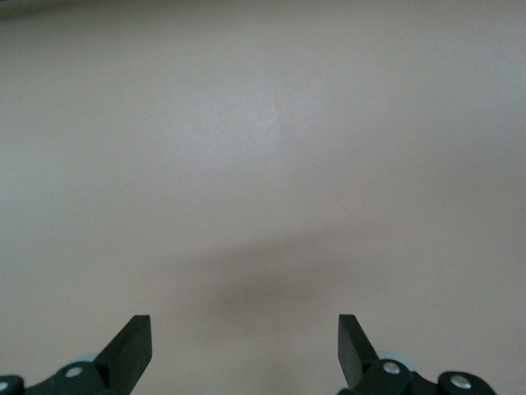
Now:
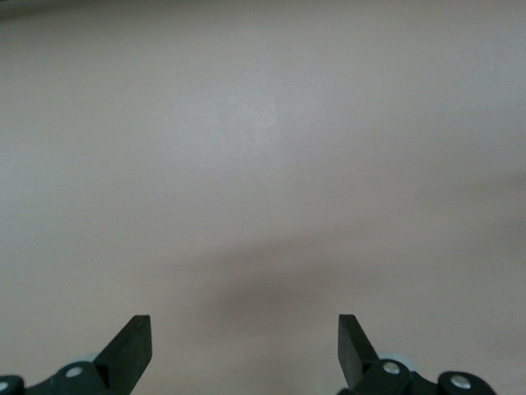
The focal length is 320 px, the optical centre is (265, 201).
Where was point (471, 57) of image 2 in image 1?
[471, 57]
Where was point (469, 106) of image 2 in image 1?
[470, 106]
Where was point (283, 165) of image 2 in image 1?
[283, 165]
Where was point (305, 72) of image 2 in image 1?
[305, 72]
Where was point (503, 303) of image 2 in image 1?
[504, 303]
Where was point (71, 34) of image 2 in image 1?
[71, 34]
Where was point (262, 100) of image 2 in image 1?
[262, 100]
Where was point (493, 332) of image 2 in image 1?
[494, 332]
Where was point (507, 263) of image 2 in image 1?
[508, 263]
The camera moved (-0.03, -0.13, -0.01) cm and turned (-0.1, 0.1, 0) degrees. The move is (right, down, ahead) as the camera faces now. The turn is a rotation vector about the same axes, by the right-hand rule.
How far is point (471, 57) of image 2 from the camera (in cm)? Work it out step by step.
Match in image 1: (471, 57)
Lens distortion: small
Without the rotation = (471, 57) rotated by (0.1, -0.1, 0) degrees = (470, 56)
Parallax in x = 470 - 471 = -1 px, too small to triangulate
Depth ≈ 58.2 cm
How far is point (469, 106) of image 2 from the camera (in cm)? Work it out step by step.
Match in image 1: (470, 106)
Lens distortion: small
Without the rotation = (470, 106) rotated by (0.1, -0.1, 0) degrees = (469, 105)
Parallax in y = 105 - 106 = -1 px, too small to triangulate
Depth ≈ 59.1 cm
